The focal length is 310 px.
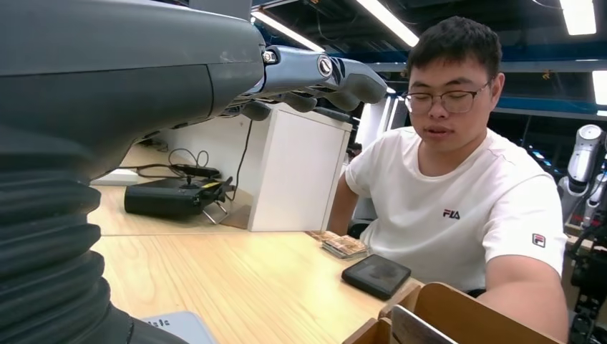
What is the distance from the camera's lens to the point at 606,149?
5.026 feet
